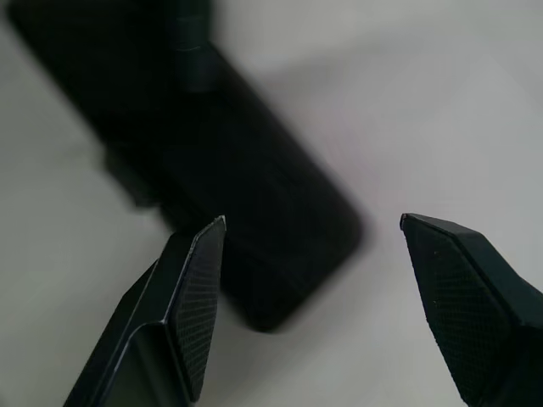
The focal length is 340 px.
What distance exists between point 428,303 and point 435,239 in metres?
0.02

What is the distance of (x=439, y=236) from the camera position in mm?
79

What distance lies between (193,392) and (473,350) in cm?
5.7

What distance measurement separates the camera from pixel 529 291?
0.200 ft

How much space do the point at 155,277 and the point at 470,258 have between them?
0.210ft

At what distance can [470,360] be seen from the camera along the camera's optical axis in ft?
0.22

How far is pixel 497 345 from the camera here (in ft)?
0.20

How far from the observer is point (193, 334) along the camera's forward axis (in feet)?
0.22

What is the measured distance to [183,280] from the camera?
0.07 m

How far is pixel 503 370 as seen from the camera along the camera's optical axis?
0.194ft

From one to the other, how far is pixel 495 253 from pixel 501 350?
0.02 metres

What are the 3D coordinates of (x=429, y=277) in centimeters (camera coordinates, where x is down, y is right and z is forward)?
(1.9, 4.2, 8.5)

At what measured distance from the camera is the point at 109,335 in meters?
0.06

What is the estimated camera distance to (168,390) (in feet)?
0.21

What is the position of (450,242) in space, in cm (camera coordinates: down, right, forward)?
(0.9, 4.1, 7.4)

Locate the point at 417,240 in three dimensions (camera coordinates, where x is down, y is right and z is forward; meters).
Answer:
(0.010, 0.042, 0.093)
